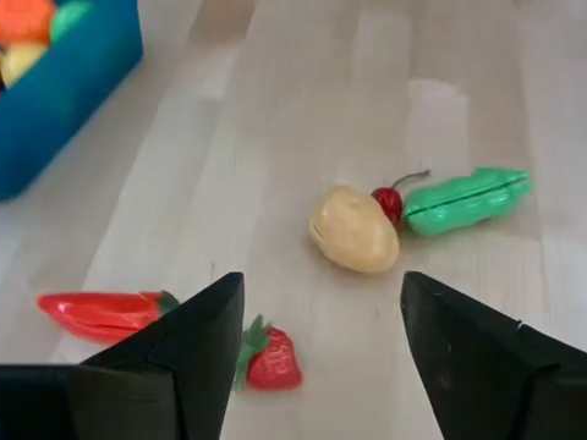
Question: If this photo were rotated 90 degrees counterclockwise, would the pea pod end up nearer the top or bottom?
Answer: top

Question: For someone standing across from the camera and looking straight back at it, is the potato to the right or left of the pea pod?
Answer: right

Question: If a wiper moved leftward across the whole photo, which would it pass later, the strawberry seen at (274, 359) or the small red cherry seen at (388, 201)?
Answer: the strawberry

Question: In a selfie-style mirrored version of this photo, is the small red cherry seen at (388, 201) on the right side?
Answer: no

